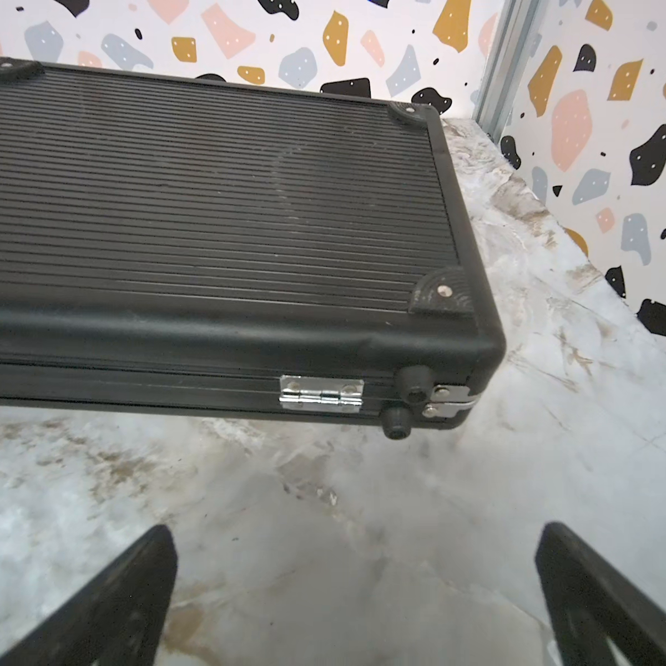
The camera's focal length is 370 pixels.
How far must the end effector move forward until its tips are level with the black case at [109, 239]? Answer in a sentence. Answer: The gripper's remaining advance to be level with the black case is 85 millimeters.
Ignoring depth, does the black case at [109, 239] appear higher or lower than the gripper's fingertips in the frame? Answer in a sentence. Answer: The black case at [109, 239] is higher in the frame.
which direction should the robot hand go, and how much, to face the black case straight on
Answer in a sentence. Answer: In the wrist camera view, aligning the jaws with the black case takes a move of 100 millimeters left and 52 millimeters up.
